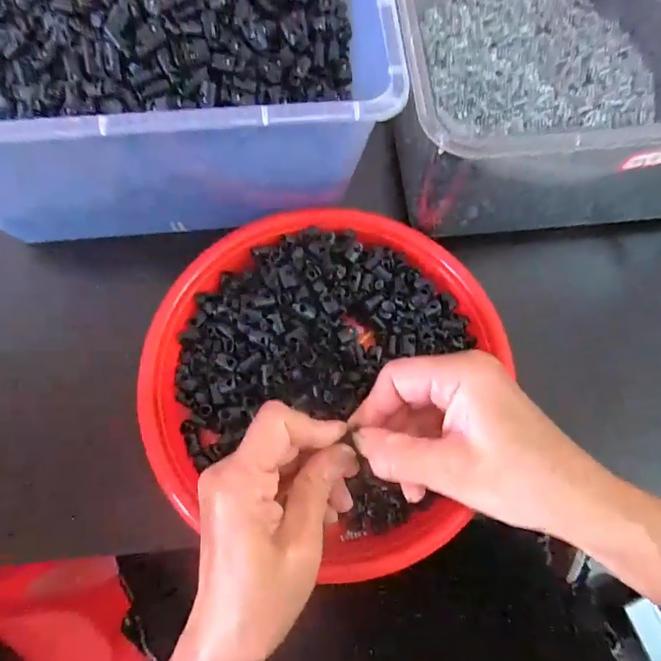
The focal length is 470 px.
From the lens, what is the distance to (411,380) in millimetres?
242

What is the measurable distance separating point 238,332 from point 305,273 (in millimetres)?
60

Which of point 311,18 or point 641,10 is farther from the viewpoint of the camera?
point 641,10

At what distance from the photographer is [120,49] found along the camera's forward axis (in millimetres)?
287

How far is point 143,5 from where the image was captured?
0.955 feet

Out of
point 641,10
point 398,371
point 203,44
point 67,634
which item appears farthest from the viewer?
point 67,634

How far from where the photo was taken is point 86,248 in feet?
2.164

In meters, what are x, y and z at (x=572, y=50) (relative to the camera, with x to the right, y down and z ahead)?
(0.206, -0.238, 0.402)

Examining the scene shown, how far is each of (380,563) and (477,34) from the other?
1.363ft

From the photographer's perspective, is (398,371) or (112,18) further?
(112,18)

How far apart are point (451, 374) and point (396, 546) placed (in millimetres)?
130

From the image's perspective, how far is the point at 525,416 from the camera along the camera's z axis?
218mm

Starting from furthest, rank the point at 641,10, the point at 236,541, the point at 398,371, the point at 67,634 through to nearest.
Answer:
the point at 67,634 > the point at 641,10 > the point at 398,371 > the point at 236,541

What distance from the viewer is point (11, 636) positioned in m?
0.595

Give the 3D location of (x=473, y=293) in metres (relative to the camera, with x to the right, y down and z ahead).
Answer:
(0.100, -0.026, 0.331)

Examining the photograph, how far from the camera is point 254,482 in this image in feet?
0.719

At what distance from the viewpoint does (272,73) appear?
0.992ft

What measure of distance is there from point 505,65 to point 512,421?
1.052 feet

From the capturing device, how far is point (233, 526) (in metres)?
0.214

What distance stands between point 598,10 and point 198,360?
453mm

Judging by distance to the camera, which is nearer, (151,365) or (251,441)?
(251,441)

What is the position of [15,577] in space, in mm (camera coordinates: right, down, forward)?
(-419, 328, 628)

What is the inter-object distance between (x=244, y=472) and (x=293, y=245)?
6.78 inches
